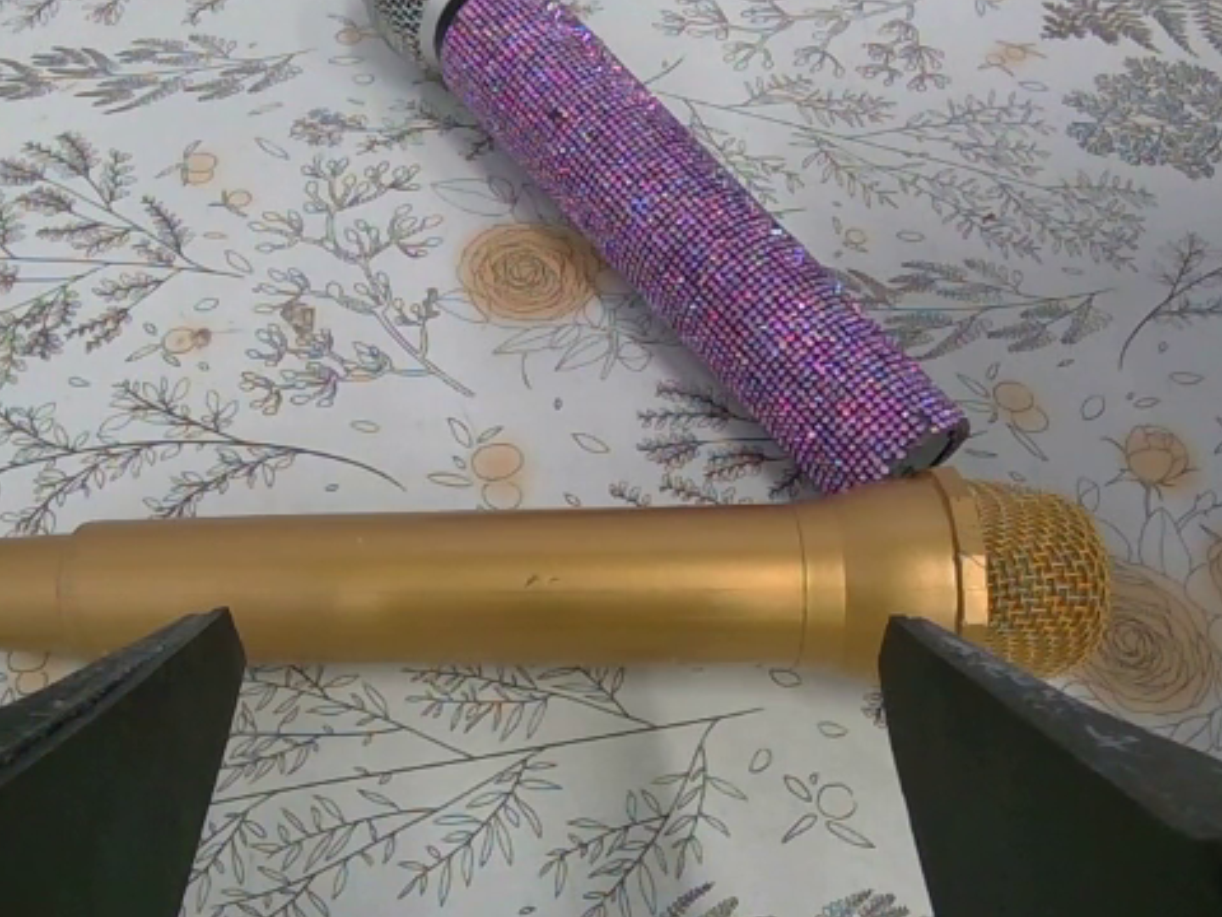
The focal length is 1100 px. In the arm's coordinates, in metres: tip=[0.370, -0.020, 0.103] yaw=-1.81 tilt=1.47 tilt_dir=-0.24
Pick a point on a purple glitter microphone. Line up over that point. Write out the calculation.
Purple glitter microphone: at (734, 284)
Spot straight below the gripper: (547, 847)
Gap right in the image ≈ 0.043 m
Gap up in the image ≈ 0.125 m
Image right, in the arm's axes = (cos(yaw), sin(yaw)) = (cos(-1.81), sin(-1.81)) = (-0.237, -0.972)
Image up, in the arm's axes = (-sin(yaw), cos(yaw)) = (0.972, -0.237)
Move = gap right × image right + gap up × image up = 0.043 × (-0.237, -0.972) + 0.125 × (0.972, -0.237) = (0.111, -0.071) m
Target = tip + move = (0.370, -0.020) + (0.111, -0.071) = (0.481, -0.091) m
Length of the move = √(0.111² + (-0.071)²) = 0.132 m
Lined up before moving (within 0.02 m)? 0.132 ≥ 0.02, so no
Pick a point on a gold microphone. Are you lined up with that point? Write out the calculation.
Gold microphone: at (673, 584)
Spot straight below the gripper: (547, 847)
Gap right in the image ≈ 0.025 m
Gap up in the image ≈ 0.043 m
Image right, in the arm's axes = (cos(yaw), sin(yaw)) = (cos(-1.81), sin(-1.81)) = (-0.237, -0.972)
Image up, in the arm's axes = (-sin(yaw), cos(yaw)) = (0.972, -0.237)
Move = gap right × image right + gap up × image up = 0.025 × (-0.237, -0.972) + 0.043 × (0.972, -0.237) = (0.036, -0.034) m
Target = tip + move = (0.370, -0.020) + (0.036, -0.034) = (0.406, -0.054) m
Length of the move = √(0.036² + (-0.034)²) = 0.050 m
Lined up (within 0.02 m)? 0.050 ≥ 0.02, so no
